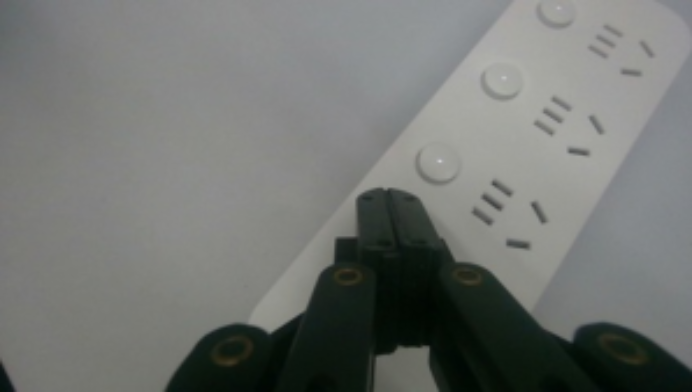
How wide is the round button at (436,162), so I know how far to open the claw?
15 millimetres.
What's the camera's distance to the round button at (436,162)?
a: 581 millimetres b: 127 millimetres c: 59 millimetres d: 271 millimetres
b: 127 millimetres
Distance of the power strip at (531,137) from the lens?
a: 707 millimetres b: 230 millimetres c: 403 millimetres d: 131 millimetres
d: 131 millimetres
